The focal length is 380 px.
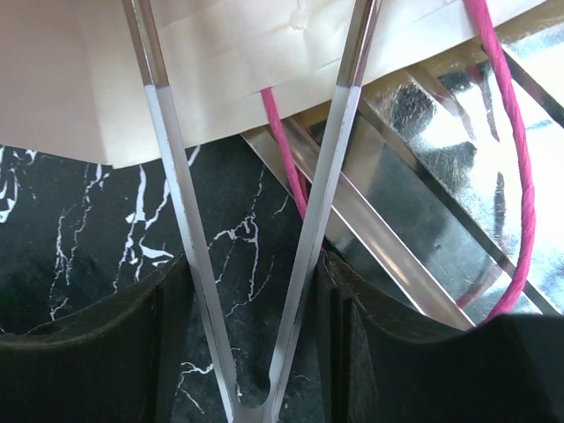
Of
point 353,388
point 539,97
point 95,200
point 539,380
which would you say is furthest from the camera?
point 95,200

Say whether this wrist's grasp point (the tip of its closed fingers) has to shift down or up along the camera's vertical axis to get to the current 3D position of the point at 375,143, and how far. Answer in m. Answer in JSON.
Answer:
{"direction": "up", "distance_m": 0.045}

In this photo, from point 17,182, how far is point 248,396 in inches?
7.47

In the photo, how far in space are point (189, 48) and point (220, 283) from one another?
0.11 m

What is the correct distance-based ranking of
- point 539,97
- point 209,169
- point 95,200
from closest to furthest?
1. point 539,97
2. point 209,169
3. point 95,200

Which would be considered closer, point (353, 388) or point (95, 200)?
point (353, 388)

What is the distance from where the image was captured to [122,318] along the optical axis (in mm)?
80

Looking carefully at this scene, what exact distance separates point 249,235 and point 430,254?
0.254ft

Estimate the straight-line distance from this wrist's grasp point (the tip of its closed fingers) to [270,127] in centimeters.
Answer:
5.7

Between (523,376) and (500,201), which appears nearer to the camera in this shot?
(523,376)

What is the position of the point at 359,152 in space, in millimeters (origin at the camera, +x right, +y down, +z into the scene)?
(30, -23, 152)

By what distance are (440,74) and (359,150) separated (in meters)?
0.04

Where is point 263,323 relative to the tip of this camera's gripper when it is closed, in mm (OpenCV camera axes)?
(2, 34, 30)

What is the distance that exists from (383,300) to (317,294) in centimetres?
4.1

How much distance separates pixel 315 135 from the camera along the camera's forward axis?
157 mm

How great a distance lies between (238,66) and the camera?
16.0cm

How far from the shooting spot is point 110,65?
16.9 centimetres

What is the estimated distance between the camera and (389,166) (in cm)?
14.8

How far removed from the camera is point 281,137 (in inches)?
6.36

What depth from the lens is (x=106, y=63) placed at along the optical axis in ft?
0.55

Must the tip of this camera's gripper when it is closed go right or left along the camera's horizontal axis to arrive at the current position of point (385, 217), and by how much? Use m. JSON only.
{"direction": "right", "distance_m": 0.052}

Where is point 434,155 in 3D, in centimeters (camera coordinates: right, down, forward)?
(5.6, -2.1, 14.2)

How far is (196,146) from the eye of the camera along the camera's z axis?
181 millimetres

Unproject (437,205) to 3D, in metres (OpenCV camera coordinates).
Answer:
(0.058, -0.002, 0.143)

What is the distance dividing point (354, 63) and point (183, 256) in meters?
0.09

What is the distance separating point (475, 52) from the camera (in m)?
0.13
